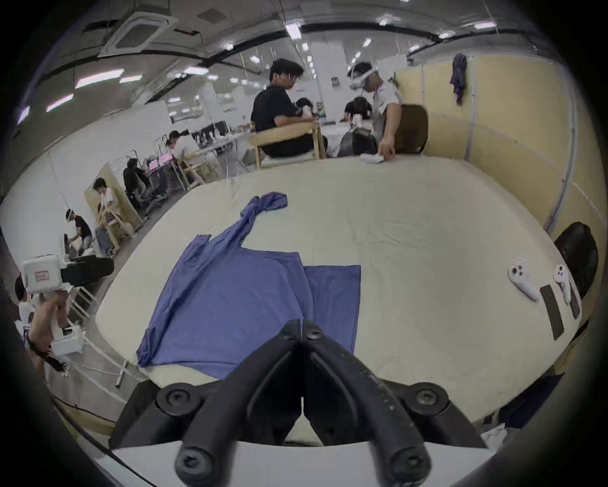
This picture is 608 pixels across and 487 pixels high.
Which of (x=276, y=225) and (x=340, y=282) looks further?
(x=276, y=225)

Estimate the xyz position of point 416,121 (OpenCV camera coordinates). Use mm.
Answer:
(791, -867, 912)

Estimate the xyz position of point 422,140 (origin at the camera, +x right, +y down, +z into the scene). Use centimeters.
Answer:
(91.4, -79.7, 103.8)

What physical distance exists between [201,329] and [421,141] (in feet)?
5.443

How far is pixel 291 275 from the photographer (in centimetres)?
40.9

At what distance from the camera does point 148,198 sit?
2736mm

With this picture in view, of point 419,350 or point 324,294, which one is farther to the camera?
point 324,294

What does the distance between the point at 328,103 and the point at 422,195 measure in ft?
20.474

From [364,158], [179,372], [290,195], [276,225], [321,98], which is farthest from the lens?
[321,98]

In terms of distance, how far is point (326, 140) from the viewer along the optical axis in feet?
5.120

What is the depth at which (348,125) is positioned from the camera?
6.203 ft

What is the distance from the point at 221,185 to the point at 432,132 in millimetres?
2288

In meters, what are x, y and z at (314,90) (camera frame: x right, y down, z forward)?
(0.347, -5.382, 4.799)

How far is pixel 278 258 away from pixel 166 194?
164.08 inches

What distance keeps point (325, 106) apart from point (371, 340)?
672.4cm

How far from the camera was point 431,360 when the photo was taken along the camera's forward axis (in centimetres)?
20.9

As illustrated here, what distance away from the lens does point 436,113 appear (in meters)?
1.265

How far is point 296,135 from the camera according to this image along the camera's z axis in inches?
42.13

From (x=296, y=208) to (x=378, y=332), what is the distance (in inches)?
18.71

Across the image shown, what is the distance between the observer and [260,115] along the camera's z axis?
1055 millimetres

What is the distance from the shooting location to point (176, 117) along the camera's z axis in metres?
4.510

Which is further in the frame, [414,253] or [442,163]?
[442,163]

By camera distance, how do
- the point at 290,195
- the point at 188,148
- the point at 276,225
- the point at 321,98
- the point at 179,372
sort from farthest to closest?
1. the point at 321,98
2. the point at 188,148
3. the point at 290,195
4. the point at 276,225
5. the point at 179,372
